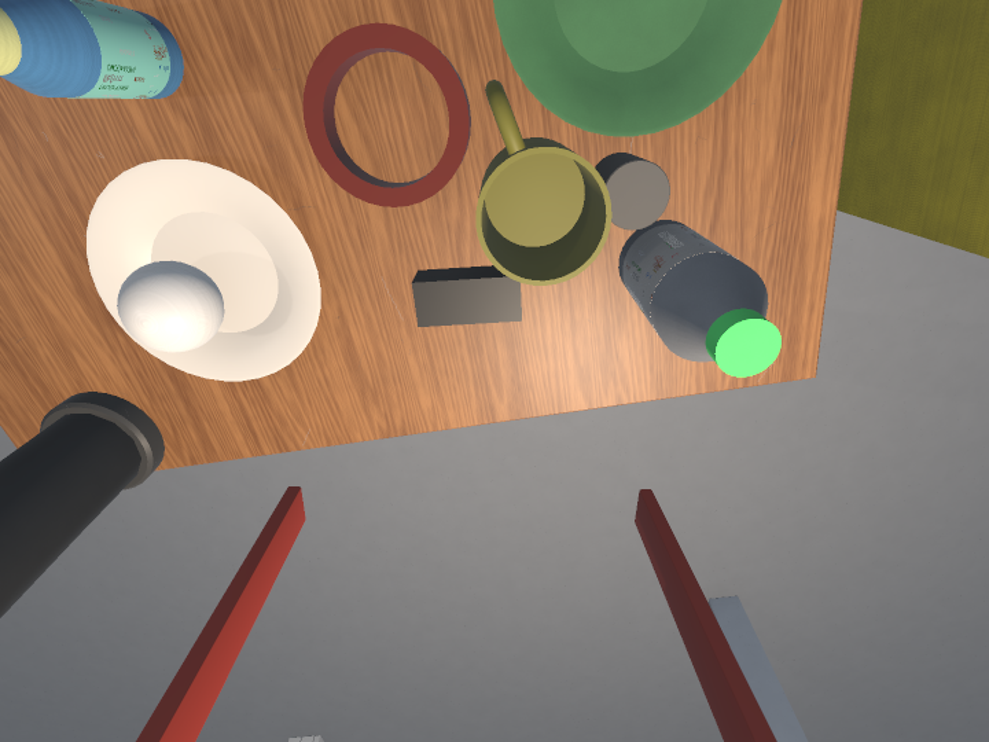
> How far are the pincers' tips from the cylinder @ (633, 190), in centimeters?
24.1 centimeters, roughly.
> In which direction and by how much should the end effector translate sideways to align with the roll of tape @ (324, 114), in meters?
Around 0.094 meters left.
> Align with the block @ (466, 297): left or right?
My answer: left.
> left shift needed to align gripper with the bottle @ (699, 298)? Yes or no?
No.
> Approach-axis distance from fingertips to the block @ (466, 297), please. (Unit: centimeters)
Estimated 24.7 centimeters.
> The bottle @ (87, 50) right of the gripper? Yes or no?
No.
